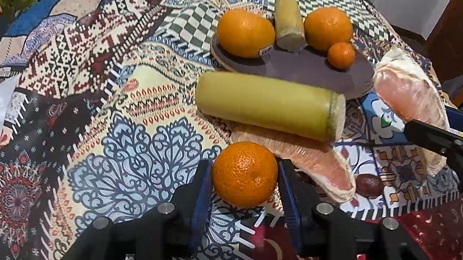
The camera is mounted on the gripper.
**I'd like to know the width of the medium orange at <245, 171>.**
3.4cm.

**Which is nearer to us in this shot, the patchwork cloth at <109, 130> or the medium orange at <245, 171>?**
The medium orange.

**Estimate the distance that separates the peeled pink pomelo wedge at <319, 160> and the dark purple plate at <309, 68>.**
13.5cm.

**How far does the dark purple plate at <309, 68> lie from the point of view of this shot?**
24.9cm.

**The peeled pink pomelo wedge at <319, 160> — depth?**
14.5cm.

